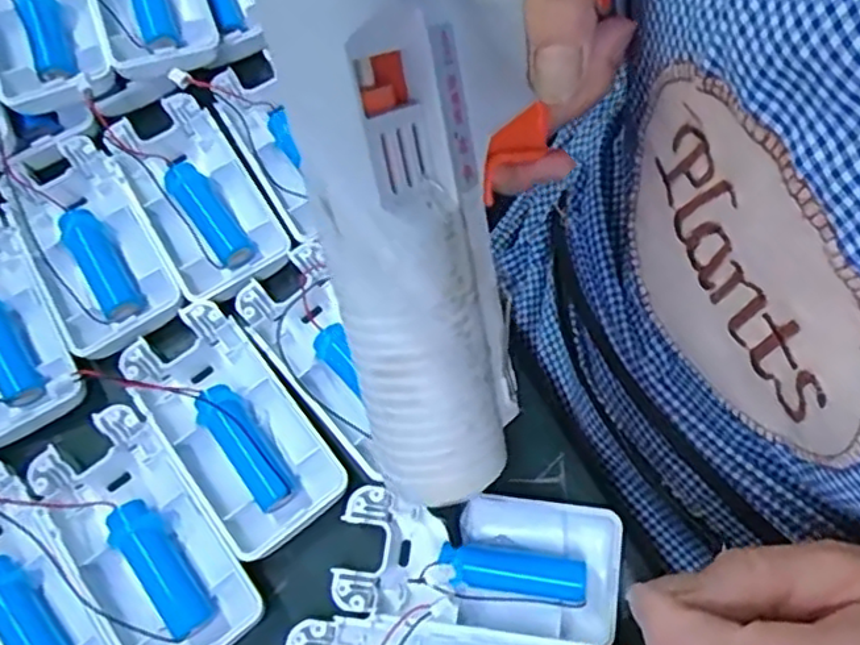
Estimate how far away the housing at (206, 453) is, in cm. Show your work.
Endpoints: (142, 338), (286, 543)
Actual size ~ 9.1 cm
Size in the image = sqrt((286 - 142)**2 + (543 - 338)**2) = 251 px
Focal length ~ 740 px
Distance = focal length * actual size / size in the image = 740 * 9.1 / 251 = 26.8 cm
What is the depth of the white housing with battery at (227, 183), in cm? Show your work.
Endpoints: (168, 97), (264, 278)
Actual size ~ 8.4 cm
Size in the image = sqrt((264 - 168)**2 + (278 - 97)**2) = 205 px
Distance = focal length * actual size / size in the image = 740 * 8.4 / 205 = 30.3 cm
